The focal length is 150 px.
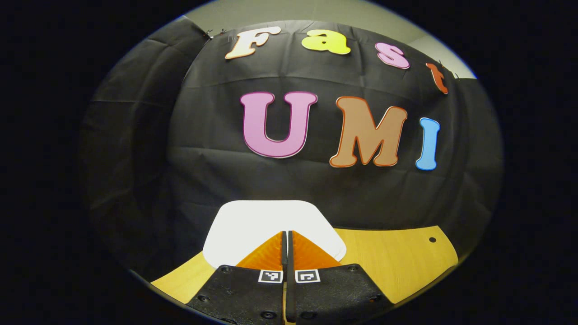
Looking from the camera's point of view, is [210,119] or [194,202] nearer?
[210,119]

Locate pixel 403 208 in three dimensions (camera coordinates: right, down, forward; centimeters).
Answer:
(54.7, 24.4, 49.0)

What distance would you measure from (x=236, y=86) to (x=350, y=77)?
0.477 meters

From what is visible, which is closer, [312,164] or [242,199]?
[312,164]

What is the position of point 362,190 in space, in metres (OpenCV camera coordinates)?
(0.308, 0.125, 0.535)

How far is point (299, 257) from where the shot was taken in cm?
9.2

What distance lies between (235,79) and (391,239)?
41.84 inches

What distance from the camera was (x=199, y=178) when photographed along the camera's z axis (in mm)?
615

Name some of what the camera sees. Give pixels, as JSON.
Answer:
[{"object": "small white plastic garbage bin", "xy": [270, 221]}]

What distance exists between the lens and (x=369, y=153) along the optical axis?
1.591 ft

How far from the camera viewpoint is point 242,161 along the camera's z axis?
1.906 ft

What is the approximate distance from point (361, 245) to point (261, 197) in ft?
1.634

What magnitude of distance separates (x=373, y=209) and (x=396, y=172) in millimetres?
216

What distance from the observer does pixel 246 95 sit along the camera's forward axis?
50.7 centimetres

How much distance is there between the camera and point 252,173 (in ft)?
1.934

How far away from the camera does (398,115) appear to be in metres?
0.412

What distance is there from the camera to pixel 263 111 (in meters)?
0.514

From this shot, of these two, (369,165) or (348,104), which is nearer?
(348,104)
